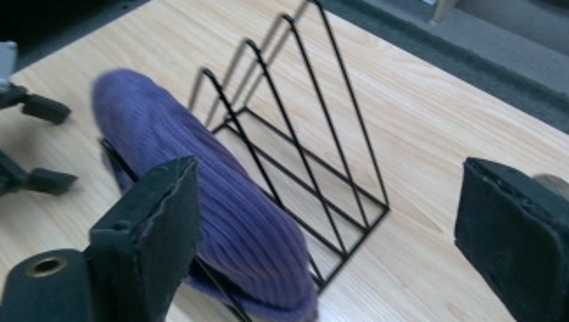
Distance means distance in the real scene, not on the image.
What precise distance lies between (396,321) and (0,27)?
159.3 cm

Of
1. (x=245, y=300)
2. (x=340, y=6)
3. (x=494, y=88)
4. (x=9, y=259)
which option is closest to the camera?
(x=245, y=300)

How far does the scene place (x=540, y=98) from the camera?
1.194 m

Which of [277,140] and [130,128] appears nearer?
[130,128]

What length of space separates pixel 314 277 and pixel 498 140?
24.2 centimetres

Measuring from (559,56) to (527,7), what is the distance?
28.8 cm

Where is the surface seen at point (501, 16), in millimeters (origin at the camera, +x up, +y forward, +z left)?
(558, 1429, -840)

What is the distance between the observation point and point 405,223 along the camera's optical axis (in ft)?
1.119

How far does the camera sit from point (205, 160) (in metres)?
0.179

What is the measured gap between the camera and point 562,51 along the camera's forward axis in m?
1.311

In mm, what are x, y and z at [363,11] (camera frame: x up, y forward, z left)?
(589, 1478, -311)

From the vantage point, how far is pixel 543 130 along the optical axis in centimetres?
39.4

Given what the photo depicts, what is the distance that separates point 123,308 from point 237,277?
148 millimetres

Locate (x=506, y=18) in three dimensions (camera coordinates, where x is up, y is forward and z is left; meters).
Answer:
(0.550, 1.424, -0.857)

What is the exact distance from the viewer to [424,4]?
1392mm

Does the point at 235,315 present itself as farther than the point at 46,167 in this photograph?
No

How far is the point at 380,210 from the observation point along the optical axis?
348mm

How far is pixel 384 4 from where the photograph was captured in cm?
149.0

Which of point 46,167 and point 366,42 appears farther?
point 366,42

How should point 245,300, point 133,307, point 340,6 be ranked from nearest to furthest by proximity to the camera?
1. point 133,307
2. point 245,300
3. point 340,6

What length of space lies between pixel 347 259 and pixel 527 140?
0.772 feet

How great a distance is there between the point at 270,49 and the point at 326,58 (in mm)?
72

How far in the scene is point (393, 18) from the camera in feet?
4.749
